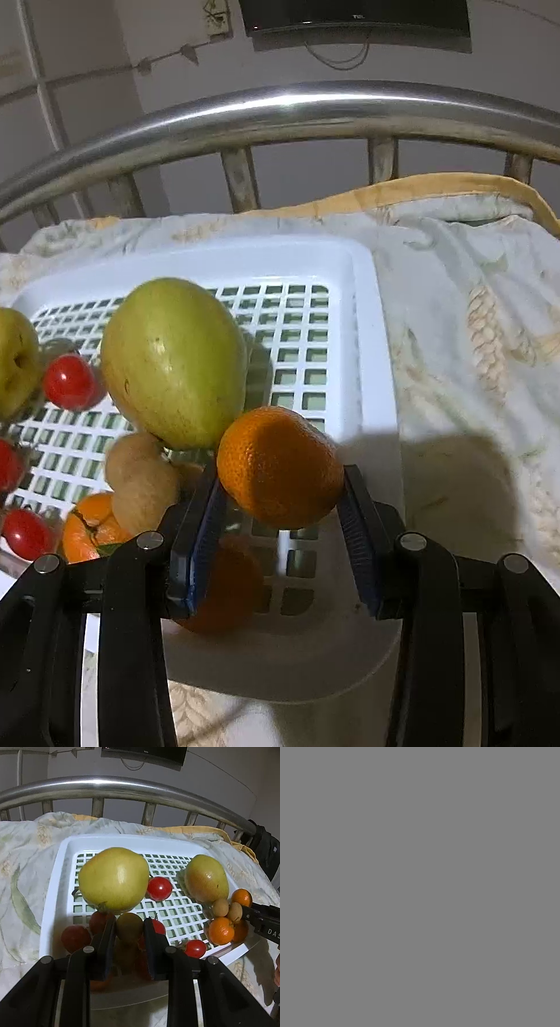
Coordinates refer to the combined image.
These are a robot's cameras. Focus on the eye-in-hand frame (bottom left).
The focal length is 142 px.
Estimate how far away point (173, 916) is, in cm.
18.2
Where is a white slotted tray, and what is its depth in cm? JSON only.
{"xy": [54, 874], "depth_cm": 16.4}
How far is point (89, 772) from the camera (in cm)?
93.5
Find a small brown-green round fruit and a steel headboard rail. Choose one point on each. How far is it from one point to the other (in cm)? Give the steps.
Small brown-green round fruit: pixel (129, 927), depth ≈ 10.6 cm
Steel headboard rail: pixel (96, 784), depth ≈ 26.0 cm
Gap in the image plane ≈ 27.5 cm
Depth gap = 26.0 − 10.6 = 15.4 cm
Straight-line distance = √(gap in the image plane² + depth gap²) = √(27.5² + 15.4²) = 31.5 cm
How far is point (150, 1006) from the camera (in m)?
0.10
